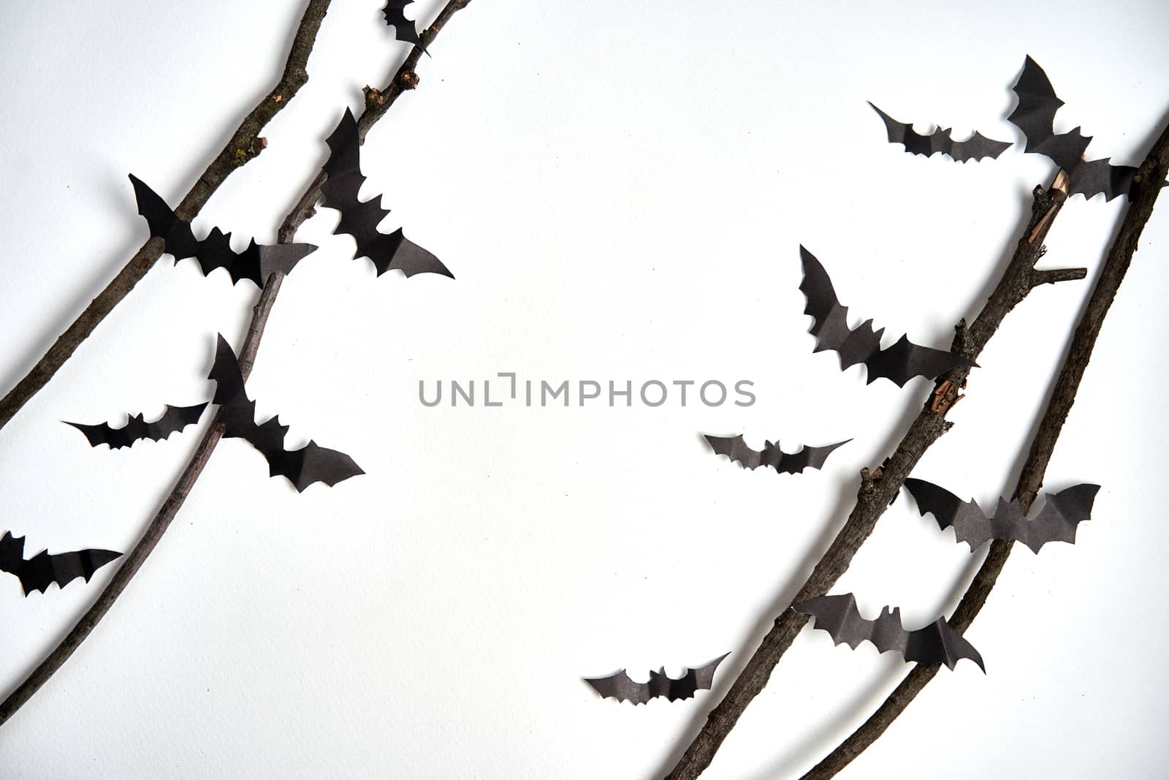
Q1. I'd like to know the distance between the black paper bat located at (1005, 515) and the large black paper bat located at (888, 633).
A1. around 9.7 centimetres

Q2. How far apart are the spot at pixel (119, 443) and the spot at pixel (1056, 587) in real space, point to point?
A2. around 56.1 centimetres

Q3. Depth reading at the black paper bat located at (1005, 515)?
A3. around 44.2 centimetres

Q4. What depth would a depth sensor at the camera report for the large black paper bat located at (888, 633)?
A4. around 43.2 centimetres

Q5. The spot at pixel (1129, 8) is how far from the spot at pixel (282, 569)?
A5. around 60.7 centimetres

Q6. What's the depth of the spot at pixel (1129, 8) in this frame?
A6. around 46.6 centimetres

